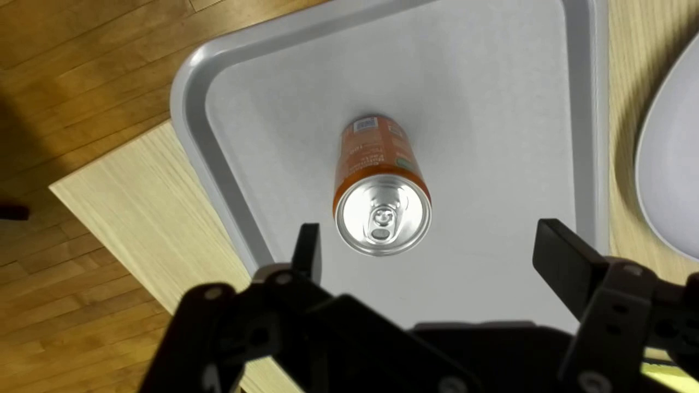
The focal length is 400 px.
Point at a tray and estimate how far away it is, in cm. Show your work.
Pixel: (464, 67)
Edge pixels: (193, 165), (607, 165)
Span in pixels = 607 − 193 = 414 px
True span ≈ 31.7 cm
Depth = focal length × true span / span in pixels = 400 × 31.7 / 414 = 30.6 cm
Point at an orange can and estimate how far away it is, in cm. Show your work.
Pixel: (382, 201)
Edge pixels: (333, 203), (419, 170)
Span in pixels = √((419 − 333)² + (203 − 170)²) = 92 px
True span ≈ 5.2 cm
Depth = focal length × true span / span in pixels = 400 × 5.2 / 92 = 22.6 cm
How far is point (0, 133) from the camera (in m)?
1.057
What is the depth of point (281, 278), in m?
0.113
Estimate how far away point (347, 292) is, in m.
0.380
